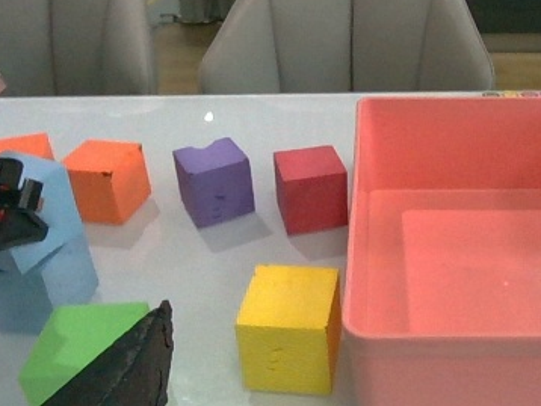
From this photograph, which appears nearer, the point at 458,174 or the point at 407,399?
the point at 407,399

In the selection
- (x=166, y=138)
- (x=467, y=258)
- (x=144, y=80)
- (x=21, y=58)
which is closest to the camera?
(x=467, y=258)

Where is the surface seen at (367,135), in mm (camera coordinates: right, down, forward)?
(95, -67, 580)

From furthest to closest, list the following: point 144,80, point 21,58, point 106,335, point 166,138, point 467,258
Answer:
point 21,58
point 144,80
point 166,138
point 467,258
point 106,335

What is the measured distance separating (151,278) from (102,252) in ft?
0.226

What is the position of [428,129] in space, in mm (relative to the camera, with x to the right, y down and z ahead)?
(157, -74, 584)

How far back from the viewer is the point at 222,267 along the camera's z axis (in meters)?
0.549

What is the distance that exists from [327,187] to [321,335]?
0.659 feet

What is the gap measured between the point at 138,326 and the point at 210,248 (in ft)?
1.586

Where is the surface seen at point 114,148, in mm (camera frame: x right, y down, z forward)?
(-155, -55, 628)

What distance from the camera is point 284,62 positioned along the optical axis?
1067 millimetres

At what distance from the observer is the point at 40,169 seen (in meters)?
0.452

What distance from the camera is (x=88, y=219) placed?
2.053ft

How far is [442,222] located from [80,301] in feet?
1.081

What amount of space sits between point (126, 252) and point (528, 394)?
0.383 metres

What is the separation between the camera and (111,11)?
107.2 cm

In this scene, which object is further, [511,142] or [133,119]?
[133,119]

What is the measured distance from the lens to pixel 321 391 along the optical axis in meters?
0.411

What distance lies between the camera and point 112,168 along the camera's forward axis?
23.39 inches

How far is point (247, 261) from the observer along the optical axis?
21.81 inches

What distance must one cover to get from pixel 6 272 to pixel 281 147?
1.205ft

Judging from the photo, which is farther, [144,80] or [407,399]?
[144,80]

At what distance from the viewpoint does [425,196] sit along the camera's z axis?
0.609 meters
